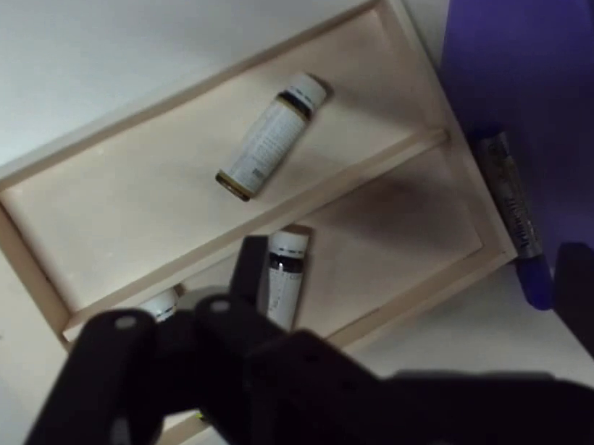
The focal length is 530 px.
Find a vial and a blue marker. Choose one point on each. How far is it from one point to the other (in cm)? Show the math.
Vial: pixel (274, 132), depth ≈ 29.2 cm
Blue marker: pixel (490, 144), depth ≈ 32.0 cm
Difference across the image ≈ 12.8 cm
Depth difference = 32.0 − 29.2 = 2.8 cm
Total distance = √(difference across the image² + depth difference²) = √(12.8² + 2.8²) = 13.1 cm
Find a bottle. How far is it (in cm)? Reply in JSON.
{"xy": [287, 242], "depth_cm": 31.5}
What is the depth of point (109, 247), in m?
0.304
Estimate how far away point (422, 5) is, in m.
0.324
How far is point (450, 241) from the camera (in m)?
0.334
